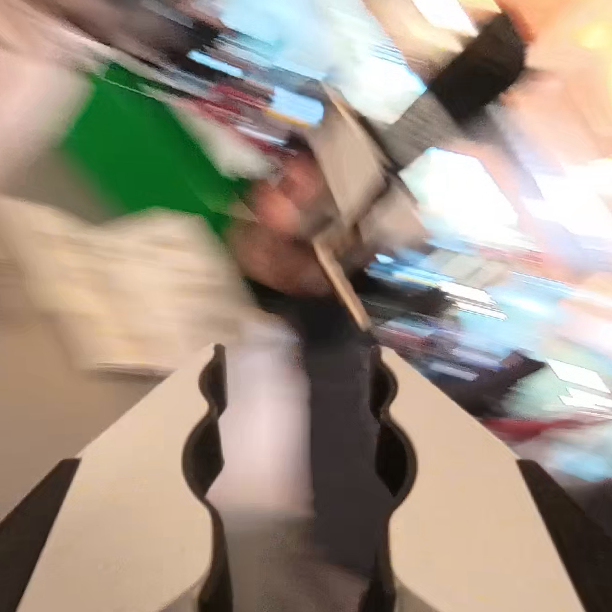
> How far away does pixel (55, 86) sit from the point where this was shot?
70.4 centimeters
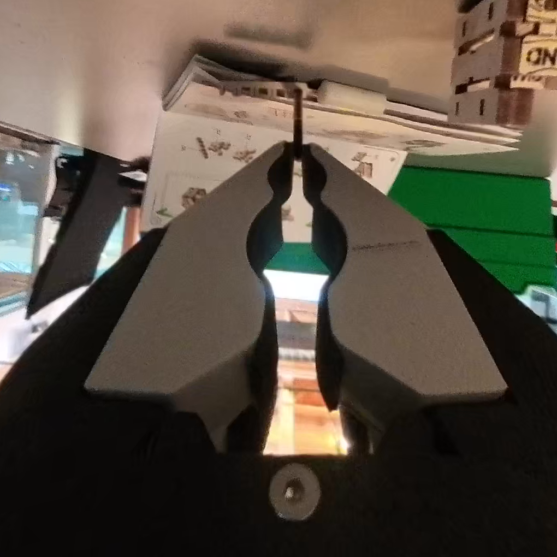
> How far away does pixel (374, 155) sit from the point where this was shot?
27.9 centimeters
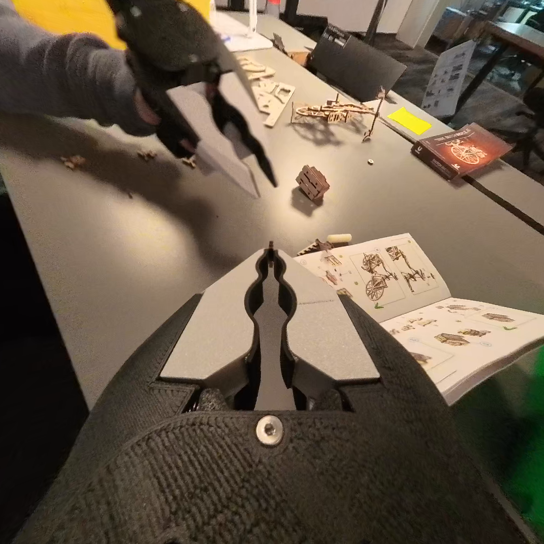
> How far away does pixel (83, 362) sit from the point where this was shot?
16.0 centimeters
